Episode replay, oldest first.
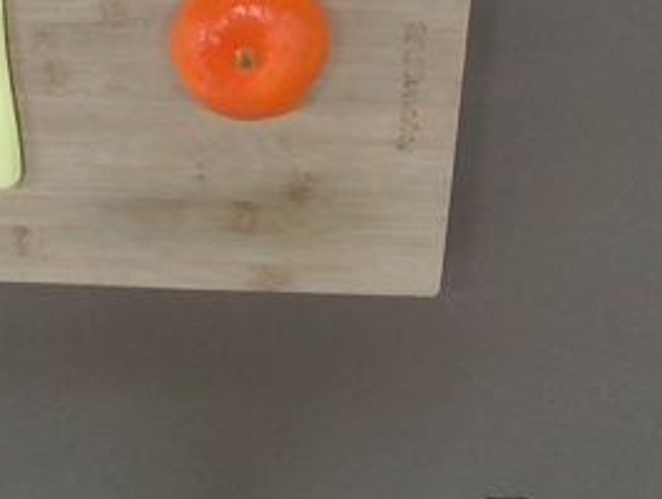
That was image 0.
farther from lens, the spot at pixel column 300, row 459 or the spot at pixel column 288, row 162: spot at pixel column 300, row 459
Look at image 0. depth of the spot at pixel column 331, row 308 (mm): 568
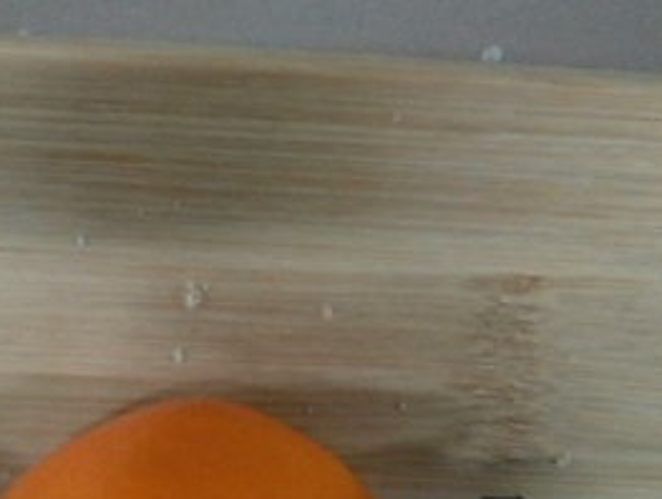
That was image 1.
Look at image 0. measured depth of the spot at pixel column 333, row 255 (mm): 541
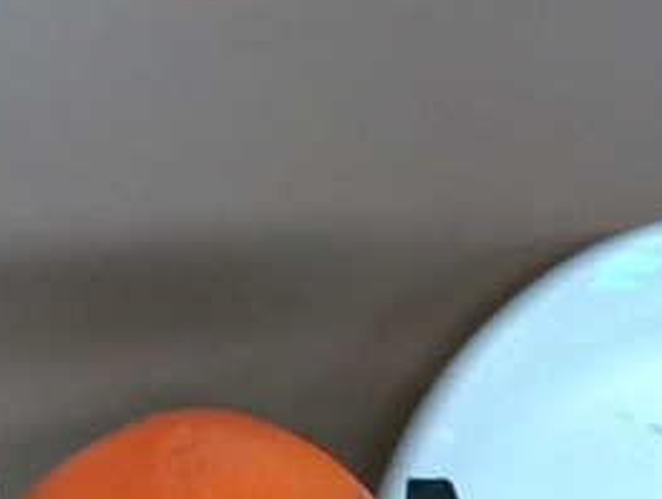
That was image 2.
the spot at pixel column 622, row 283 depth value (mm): 294
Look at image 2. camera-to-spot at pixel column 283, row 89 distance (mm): 284
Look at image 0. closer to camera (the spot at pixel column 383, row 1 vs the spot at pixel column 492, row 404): spot at pixel column 383, row 1
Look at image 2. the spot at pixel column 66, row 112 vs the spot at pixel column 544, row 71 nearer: spot at pixel column 66, row 112
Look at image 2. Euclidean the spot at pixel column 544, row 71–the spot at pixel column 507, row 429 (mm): 110
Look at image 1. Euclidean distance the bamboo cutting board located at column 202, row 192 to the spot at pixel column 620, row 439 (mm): 88
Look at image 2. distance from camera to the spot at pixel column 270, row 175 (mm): 287
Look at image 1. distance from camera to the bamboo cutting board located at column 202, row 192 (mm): 163
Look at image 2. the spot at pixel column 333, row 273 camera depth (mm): 298
